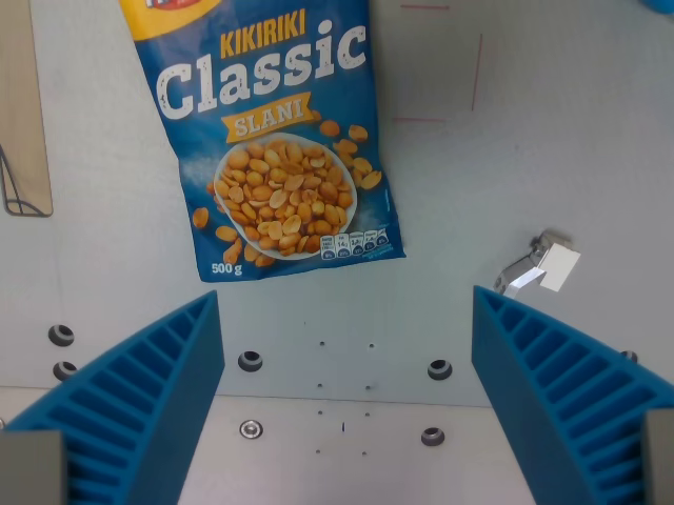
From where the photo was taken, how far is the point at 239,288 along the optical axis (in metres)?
0.425

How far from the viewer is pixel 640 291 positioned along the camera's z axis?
1.412 ft

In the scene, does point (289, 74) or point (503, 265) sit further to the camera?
point (503, 265)

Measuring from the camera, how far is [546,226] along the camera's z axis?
0.408 metres

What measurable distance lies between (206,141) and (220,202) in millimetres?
38

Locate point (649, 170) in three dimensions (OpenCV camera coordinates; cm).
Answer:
(18.9, -5.4, 39.4)

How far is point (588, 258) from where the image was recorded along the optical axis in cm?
41.9

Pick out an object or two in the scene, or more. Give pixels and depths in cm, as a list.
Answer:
- small white clip (542, 265): 39.9 cm
- pale bolted plate (337, 442): 48.2 cm
- sealed blue peanut bag (276, 137): 35.5 cm

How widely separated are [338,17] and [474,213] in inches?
5.84

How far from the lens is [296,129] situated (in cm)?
35.2

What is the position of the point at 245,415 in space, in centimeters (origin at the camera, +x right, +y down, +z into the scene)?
(-7.0, 11.5, 47.1)

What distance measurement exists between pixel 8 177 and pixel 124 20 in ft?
0.402

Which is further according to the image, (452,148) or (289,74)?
(452,148)

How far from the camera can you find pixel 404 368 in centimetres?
45.5

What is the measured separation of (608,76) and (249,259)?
23.6cm

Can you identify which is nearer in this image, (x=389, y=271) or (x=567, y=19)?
(x=567, y=19)

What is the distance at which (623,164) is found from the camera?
0.391 m

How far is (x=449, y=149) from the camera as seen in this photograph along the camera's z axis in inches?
15.16
